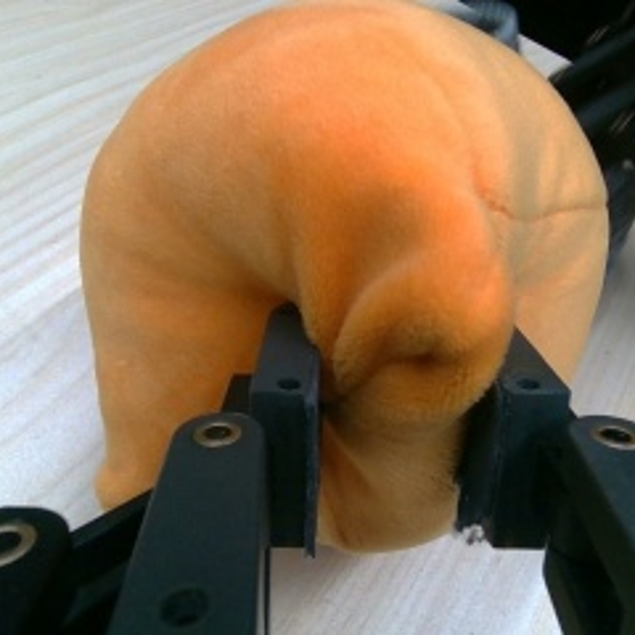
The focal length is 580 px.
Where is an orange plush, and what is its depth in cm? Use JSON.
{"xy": [355, 250], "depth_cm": 7.9}
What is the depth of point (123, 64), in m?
0.270
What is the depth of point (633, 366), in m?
0.228
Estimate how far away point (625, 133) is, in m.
0.167
